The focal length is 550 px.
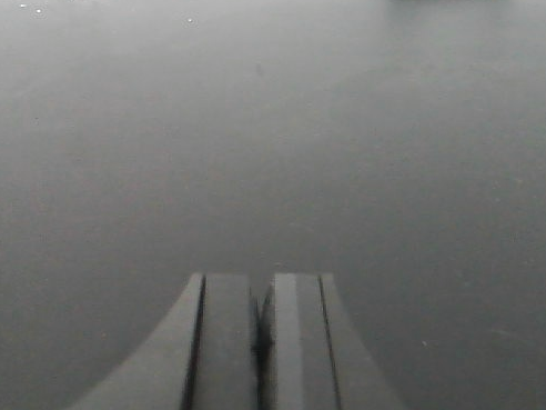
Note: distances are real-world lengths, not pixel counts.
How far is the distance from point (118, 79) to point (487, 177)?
1.181 feet

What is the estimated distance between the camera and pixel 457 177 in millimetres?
376

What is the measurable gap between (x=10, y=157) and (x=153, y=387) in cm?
40.6

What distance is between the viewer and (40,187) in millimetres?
396

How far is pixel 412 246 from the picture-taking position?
0.324 meters

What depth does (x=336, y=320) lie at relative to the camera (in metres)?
0.099

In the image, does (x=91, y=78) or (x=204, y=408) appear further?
(x=91, y=78)

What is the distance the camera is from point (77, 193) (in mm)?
386

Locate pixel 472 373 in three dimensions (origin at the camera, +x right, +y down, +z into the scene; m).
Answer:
(0.089, 0.075, 0.251)

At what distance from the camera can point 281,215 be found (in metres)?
0.355

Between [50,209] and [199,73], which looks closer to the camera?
[50,209]

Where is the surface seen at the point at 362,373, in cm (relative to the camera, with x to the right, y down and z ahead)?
(1.4, 2.6, 8.5)

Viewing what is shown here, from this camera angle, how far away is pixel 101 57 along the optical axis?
592 mm

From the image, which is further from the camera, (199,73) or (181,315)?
(199,73)

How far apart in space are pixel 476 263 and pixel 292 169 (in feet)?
0.475

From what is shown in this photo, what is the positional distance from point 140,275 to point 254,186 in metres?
0.106

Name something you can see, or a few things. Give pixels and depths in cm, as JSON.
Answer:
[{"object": "bare black bench", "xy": [255, 131], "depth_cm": 44.5}]

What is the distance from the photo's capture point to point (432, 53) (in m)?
0.541
